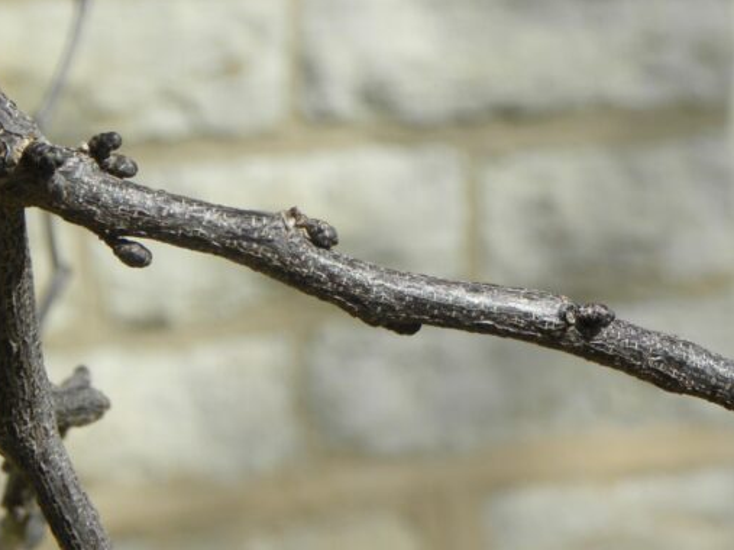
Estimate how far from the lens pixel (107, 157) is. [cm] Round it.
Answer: approx. 55 cm
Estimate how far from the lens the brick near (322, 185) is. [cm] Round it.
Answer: approx. 110 cm
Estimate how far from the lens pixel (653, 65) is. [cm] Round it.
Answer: approx. 114 cm
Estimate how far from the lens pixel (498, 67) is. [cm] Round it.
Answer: approx. 112 cm
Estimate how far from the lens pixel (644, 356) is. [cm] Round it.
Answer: approx. 57 cm
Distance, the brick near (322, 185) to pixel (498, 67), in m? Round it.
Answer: approx. 0.12 m
